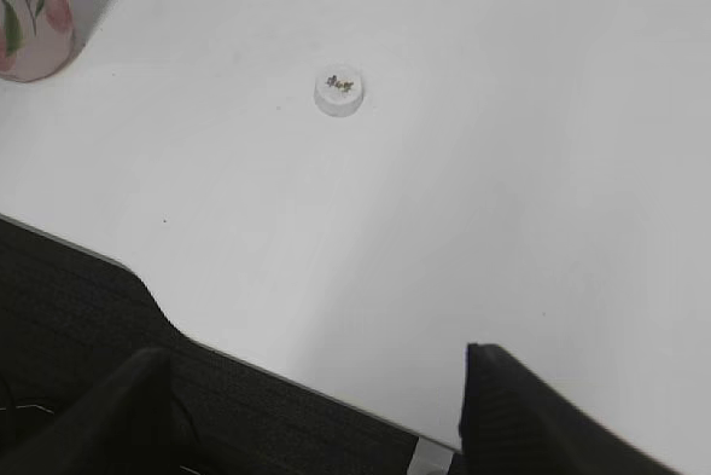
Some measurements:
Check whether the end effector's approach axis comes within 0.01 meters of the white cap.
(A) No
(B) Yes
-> (A)
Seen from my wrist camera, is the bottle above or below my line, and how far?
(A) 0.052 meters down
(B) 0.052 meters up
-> (B)
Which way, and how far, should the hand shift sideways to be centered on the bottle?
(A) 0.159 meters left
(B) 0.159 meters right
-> (A)
